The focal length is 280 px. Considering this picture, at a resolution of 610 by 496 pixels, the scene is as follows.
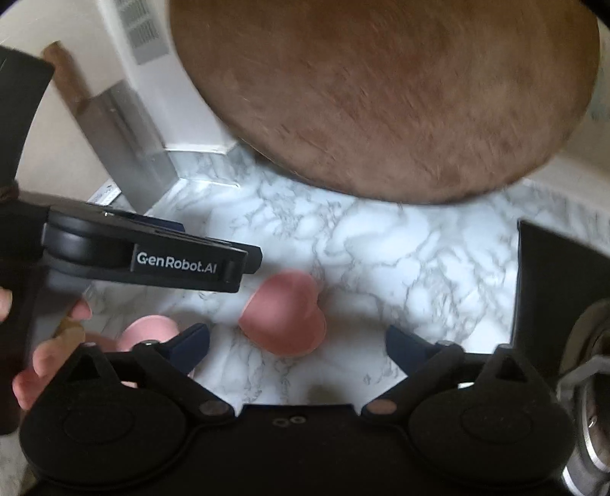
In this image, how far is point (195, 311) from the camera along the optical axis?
261mm

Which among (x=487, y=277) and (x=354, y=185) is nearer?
(x=487, y=277)

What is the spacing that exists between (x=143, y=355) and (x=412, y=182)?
26.8 centimetres

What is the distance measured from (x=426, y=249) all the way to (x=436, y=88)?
0.488 ft

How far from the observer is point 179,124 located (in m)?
0.34

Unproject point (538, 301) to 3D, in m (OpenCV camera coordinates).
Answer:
(0.218, 0.038, 0.189)

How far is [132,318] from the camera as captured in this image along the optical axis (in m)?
0.27

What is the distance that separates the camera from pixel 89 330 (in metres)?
0.27

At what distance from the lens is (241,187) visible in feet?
1.21

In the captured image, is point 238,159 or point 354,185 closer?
point 354,185

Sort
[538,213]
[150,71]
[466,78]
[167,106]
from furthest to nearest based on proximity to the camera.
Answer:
[167,106], [150,71], [538,213], [466,78]

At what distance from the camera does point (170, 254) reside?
0.10 meters

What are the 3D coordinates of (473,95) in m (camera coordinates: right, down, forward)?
(0.134, -0.126, 0.161)

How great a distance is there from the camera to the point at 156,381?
6.5 centimetres

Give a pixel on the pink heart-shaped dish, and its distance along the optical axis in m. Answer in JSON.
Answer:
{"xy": [284, 316], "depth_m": 0.211}

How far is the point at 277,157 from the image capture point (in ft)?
0.99

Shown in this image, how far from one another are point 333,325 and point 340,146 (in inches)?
6.60

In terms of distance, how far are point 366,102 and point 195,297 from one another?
24.2 centimetres
